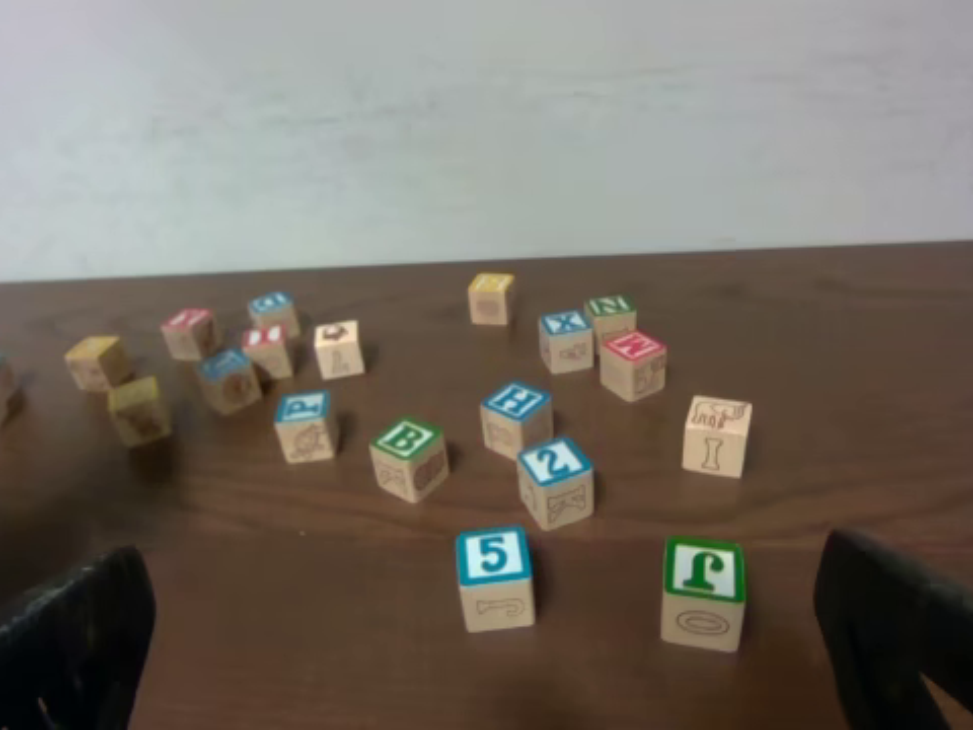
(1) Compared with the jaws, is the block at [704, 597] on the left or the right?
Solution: The answer is right.
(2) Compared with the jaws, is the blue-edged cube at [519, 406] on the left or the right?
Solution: The answer is right.
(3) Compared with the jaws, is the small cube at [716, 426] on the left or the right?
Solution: The answer is right.
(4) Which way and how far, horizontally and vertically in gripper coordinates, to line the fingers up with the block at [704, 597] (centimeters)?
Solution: Move 8.8 centimeters right and 11.4 centimeters down.
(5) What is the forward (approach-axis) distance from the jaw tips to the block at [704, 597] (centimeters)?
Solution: The block at [704, 597]: 11.8 centimeters.
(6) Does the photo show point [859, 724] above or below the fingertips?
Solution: In the photo, point [859, 724] is below the fingertips.
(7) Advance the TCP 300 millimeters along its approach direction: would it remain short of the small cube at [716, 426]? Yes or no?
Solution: No
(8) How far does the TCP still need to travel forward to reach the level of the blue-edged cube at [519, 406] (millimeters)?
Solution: 247 millimeters forward.
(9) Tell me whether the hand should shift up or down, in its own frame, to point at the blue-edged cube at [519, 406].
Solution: You'd move down.
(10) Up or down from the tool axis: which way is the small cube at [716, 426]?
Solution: It's down in the gripper's frame.
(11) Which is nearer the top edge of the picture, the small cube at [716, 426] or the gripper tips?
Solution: The small cube at [716, 426] is closer to the top edge than the gripper tips.
